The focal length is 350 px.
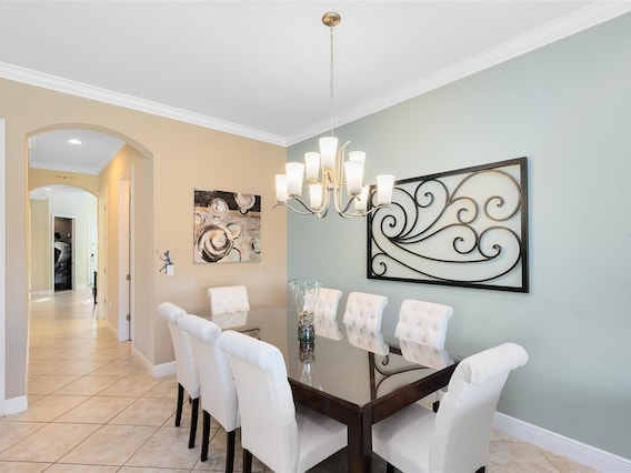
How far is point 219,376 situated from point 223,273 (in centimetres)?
227

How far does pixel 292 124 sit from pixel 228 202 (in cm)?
122

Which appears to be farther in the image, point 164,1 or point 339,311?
point 339,311

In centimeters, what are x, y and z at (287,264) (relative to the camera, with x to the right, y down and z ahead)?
(-39, 39, 471)

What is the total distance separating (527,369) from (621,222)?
1137mm

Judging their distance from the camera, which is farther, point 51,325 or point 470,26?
point 51,325

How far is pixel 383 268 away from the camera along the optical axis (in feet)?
11.2

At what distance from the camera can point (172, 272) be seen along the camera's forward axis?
370cm

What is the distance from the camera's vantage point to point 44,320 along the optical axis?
6251mm

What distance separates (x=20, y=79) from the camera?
9.33 feet

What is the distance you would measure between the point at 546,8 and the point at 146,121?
347 centimetres

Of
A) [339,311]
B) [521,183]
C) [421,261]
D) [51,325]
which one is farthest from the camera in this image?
[51,325]

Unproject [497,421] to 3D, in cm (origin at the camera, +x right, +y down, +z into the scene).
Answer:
(136, 139, 260)

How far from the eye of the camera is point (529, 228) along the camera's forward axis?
244 cm

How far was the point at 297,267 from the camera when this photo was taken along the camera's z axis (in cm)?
456

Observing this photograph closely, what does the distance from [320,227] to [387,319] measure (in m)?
1.40

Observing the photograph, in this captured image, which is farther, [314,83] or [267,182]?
[267,182]

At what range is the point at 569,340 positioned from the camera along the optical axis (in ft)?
7.43

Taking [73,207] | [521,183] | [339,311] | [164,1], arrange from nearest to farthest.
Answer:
[164,1] → [521,183] → [339,311] → [73,207]

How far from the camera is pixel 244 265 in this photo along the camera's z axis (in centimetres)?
429

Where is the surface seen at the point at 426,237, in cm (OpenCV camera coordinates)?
(98, 1, 306)

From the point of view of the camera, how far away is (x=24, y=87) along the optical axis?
2.88 m

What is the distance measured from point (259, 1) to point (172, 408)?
10.2ft
